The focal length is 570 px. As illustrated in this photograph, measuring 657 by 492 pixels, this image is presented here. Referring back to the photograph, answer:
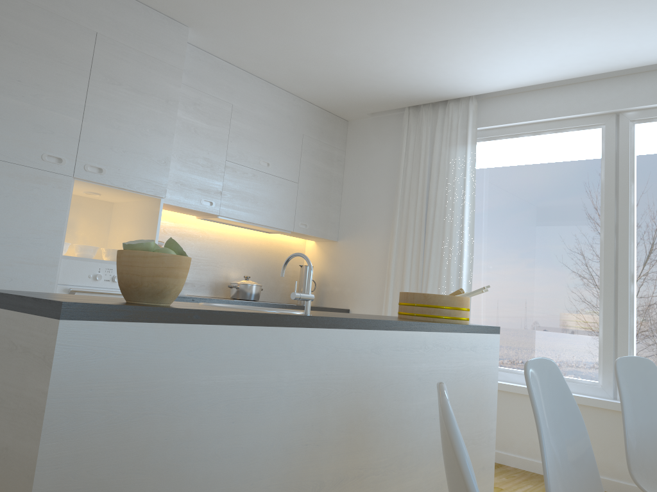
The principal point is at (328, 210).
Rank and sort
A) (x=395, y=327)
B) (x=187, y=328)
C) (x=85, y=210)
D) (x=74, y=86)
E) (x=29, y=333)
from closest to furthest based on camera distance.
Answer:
(x=29, y=333) < (x=187, y=328) < (x=395, y=327) < (x=74, y=86) < (x=85, y=210)

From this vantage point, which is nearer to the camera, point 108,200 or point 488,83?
point 108,200

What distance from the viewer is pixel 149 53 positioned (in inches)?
138

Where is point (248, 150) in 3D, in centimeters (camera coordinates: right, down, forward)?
(-62, -46, 439)

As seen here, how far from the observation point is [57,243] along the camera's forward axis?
3.04 metres

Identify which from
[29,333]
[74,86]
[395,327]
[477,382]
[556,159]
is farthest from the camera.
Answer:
[556,159]

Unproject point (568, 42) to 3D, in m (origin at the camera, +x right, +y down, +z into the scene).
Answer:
(1.48, -1.03, 3.50)

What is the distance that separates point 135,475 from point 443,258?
3311mm

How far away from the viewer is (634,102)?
3805 millimetres

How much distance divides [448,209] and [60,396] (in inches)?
141

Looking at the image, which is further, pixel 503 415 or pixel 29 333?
pixel 503 415

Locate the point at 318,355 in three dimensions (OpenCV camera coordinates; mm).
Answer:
(-33, 490, 1907)

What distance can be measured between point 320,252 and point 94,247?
230cm

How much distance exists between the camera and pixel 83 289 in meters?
3.13

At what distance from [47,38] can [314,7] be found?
4.85 ft

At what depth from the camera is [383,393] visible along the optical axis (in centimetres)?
219

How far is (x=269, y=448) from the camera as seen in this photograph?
1719 mm

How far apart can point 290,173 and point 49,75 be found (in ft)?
6.98

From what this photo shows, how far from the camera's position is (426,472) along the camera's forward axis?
95.5 inches

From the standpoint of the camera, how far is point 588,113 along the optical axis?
3.98 meters

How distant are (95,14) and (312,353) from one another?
8.06 feet

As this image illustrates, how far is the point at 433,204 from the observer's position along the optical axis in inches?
179
